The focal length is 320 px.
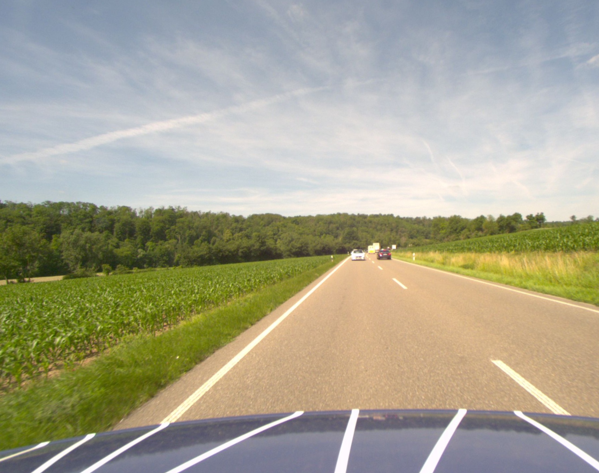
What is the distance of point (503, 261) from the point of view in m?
15.8

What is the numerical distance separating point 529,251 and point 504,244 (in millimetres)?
4607

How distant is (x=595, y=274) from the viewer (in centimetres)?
953

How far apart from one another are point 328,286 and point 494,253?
16318 millimetres

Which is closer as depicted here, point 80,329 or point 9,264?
point 80,329

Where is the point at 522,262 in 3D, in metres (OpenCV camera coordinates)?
(12.47, 1.44, 15.62)

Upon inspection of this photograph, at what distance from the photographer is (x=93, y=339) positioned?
7785 mm

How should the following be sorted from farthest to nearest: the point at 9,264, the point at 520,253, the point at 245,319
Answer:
the point at 9,264, the point at 520,253, the point at 245,319

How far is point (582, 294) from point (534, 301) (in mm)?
1258

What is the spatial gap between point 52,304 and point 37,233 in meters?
79.9

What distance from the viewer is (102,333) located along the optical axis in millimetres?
7992

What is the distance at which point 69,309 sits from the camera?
14.4 m

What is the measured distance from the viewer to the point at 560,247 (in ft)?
49.8

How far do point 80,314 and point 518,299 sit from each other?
548 inches

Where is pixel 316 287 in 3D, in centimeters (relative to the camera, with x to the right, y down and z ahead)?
(87, 225, 1391)

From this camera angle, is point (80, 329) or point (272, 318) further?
point (80, 329)

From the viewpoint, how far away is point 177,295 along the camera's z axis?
15341mm

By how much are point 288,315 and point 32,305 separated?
558 inches

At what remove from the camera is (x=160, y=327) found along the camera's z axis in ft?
33.1

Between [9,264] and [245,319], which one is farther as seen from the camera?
[9,264]

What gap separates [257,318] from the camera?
25.5 ft

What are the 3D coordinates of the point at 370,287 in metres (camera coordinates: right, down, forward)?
(3.15, 2.17, 13.13)

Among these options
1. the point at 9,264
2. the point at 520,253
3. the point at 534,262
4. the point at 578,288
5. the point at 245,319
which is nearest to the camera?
the point at 245,319
